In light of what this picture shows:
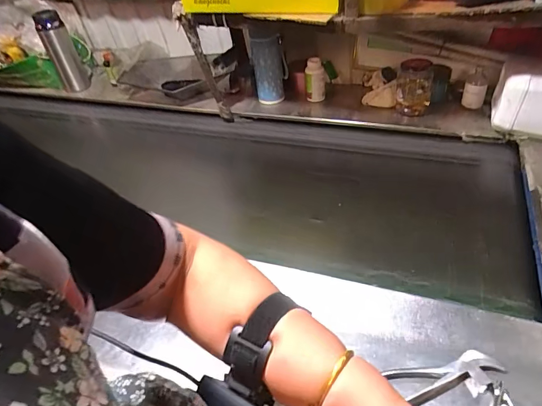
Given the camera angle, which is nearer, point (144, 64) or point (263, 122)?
point (263, 122)

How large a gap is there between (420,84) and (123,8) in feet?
3.00

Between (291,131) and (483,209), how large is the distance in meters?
0.49

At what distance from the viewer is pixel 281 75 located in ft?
3.47

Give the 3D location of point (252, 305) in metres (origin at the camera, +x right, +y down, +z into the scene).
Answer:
(-0.014, 0.082, 0.312)

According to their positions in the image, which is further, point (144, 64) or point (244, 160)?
point (144, 64)

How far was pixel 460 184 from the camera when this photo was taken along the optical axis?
78.0cm

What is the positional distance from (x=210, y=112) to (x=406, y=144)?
519 millimetres

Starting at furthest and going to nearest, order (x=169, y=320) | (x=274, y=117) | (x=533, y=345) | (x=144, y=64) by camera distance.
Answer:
(x=144, y=64) > (x=274, y=117) > (x=533, y=345) > (x=169, y=320)

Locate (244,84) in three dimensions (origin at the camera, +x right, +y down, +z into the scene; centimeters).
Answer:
(-7.3, -33.5, 110.6)

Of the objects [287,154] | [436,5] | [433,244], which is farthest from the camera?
[287,154]

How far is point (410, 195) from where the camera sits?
0.77 meters

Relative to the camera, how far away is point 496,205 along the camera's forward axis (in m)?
0.72

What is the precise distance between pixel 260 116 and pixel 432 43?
1.551 ft

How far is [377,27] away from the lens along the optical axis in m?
0.83

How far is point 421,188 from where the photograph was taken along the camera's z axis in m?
0.79

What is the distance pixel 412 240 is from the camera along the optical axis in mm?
675

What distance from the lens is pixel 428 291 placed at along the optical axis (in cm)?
56.7

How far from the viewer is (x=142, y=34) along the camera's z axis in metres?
1.25

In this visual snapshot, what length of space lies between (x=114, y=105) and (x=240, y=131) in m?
0.43

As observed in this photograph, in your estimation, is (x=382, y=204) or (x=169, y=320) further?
(x=382, y=204)

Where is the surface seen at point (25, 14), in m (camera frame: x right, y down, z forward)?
(-0.784, -0.608, 1.319)

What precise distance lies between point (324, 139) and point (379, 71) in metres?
0.27
